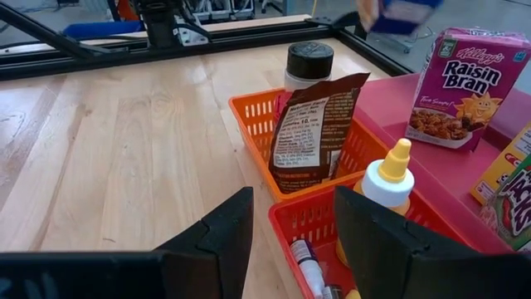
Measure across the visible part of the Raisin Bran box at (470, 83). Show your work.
Real span ≈ 12.5 cm
Edge pixels: (452, 149), (485, 30)
Apparent span = sqrt((485 - 452)^2 + (149 - 30)^2) = 123 px
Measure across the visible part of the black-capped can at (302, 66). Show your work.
Real span ≈ 4.2 cm
Edge pixels: (286, 66), (331, 66)
Apparent span = 331 - 286 = 45 px
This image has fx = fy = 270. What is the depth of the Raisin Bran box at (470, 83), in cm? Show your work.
Depth = focal length * real span / apparent span = 270 * 12.5 / 123 = 27.4 cm
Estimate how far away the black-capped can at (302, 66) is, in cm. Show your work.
Depth = focal length * real span / apparent span = 270 * 4.2 / 45 = 25.2 cm
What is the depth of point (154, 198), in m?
0.27
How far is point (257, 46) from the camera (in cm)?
55.8
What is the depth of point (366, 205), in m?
0.09
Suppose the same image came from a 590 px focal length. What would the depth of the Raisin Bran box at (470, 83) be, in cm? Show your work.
Depth = focal length * real span / apparent span = 590 * 12.5 / 123 = 60.0 cm
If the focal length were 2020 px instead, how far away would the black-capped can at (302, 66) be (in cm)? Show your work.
Depth = focal length * real span / apparent span = 2020 * 4.2 / 45 = 188.5 cm
